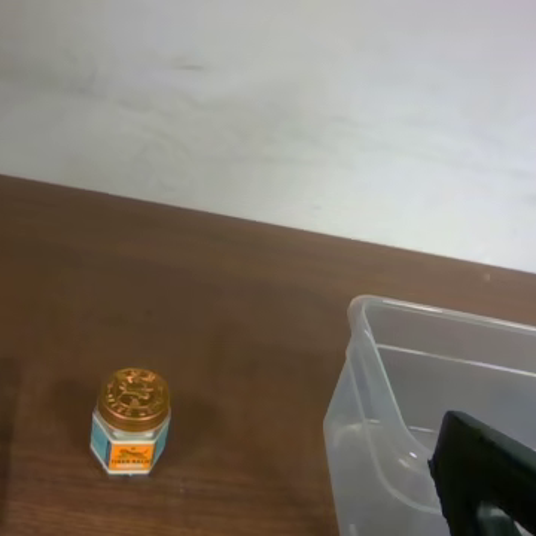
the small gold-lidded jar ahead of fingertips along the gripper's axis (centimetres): 12.6
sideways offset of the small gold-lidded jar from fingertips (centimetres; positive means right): -3.8
